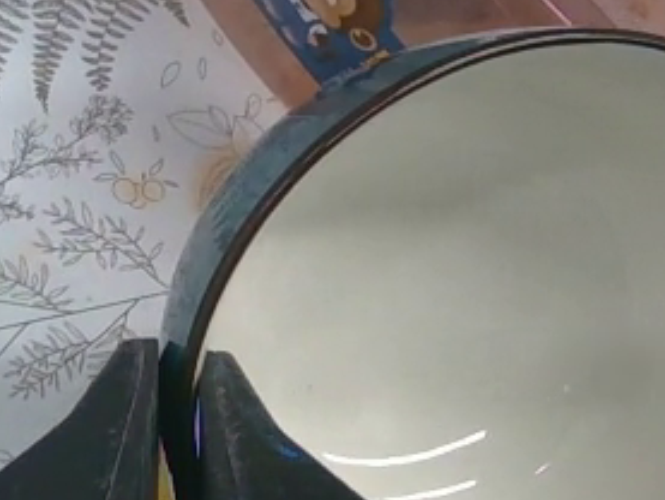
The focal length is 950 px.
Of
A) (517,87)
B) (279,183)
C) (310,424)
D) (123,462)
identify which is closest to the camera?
(123,462)

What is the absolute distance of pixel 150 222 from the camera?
333 mm

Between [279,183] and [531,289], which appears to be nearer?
[279,183]

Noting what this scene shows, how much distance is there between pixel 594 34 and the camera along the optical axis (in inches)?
5.35

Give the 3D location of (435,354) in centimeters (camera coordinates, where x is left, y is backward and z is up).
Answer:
(-1.9, -17.9, -1.9)

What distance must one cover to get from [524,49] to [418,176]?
0.033 meters

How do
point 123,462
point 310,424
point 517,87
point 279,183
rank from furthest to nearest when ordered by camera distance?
point 310,424, point 517,87, point 279,183, point 123,462

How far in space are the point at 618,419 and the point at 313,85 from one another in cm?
20.6

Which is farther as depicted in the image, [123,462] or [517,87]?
[517,87]

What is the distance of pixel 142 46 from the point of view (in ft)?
1.132

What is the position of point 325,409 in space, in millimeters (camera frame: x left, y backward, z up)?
(2, -172, -29)

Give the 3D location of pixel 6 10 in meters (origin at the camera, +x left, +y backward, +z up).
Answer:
(0.116, -0.322, 0.085)

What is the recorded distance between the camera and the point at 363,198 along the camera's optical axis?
0.532ft

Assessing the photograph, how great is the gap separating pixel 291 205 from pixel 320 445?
1.80 inches

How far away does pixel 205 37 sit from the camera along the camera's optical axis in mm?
359

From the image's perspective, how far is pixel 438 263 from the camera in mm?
174

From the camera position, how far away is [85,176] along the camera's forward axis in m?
0.324

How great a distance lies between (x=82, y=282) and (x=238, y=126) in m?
0.087

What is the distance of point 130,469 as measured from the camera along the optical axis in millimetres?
93

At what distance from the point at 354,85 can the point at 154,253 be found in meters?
0.206

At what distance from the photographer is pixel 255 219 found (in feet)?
0.414

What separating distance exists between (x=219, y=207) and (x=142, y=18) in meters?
0.231

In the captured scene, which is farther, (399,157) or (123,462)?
(399,157)
